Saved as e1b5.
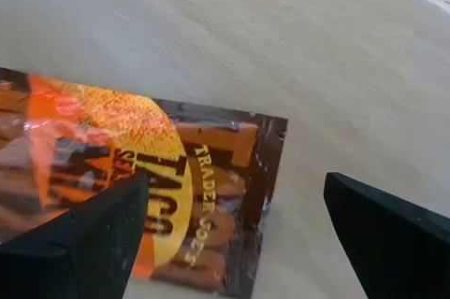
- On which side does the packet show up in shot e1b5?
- left
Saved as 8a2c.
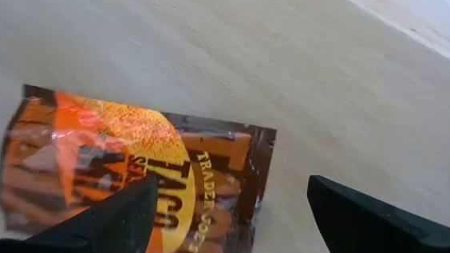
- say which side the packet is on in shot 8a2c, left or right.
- left
